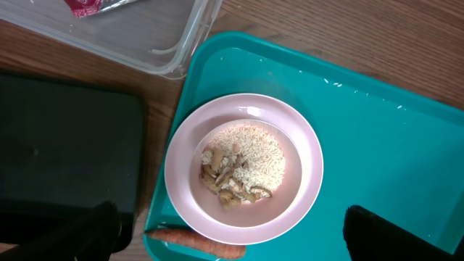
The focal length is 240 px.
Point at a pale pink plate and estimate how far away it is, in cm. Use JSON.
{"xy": [234, 107], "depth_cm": 26.7}
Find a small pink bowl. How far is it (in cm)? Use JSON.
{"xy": [247, 216], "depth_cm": 27.4}
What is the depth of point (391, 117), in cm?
29.8
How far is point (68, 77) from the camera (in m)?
0.27
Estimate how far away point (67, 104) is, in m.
0.27
